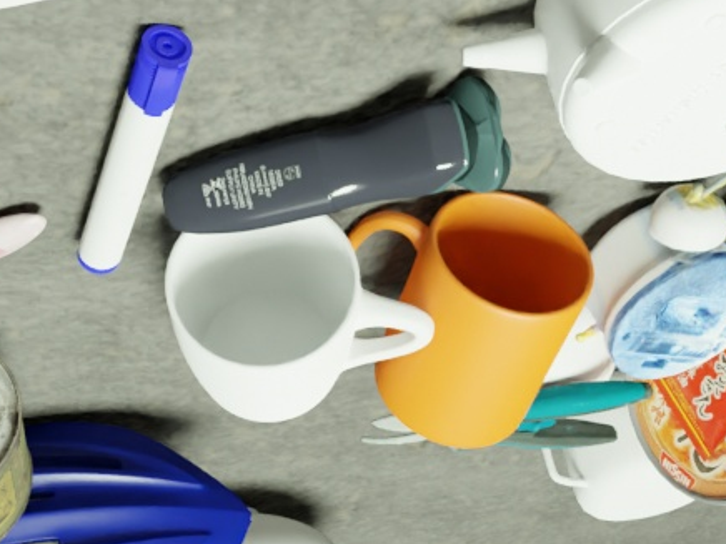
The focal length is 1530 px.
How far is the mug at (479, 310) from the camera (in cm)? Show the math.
Edge pixels: (470, 194), (470, 448)
Physical span across the line of sight: about 11.8 cm
Span in the image = 448 - 194 = 254 px
Depth = focal length * physical span / span in the image = 1530 * 11.8 / 254 = 71.1 cm
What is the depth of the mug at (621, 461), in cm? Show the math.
Edge pixels: (582, 415), (639, 520)
Physical span across the line of sight: about 7.2 cm
Span in the image = sqrt((639 - 582)^2 + (520 - 415)^2) = 119 px
Depth = focal length * physical span / span in the image = 1530 * 7.2 / 119 = 92.6 cm
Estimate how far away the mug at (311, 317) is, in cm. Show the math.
Edge pixels: (169, 318), (432, 320)
Physical span across the line of sight: about 11.6 cm
Span in the image = sqrt((432 - 169)^2 + (320 - 318)^2) = 263 px
Depth = focal length * physical span / span in the image = 1530 * 11.6 / 263 = 67.5 cm
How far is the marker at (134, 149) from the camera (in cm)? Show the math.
Edge pixels: (171, 24), (93, 272)
Physical span across the line of sight: about 10.2 cm
Span in the image = sqrt((171 - 93)^2 + (272 - 24)^2) = 260 px
Depth = focal length * physical span / span in the image = 1530 * 10.2 / 260 = 60.0 cm
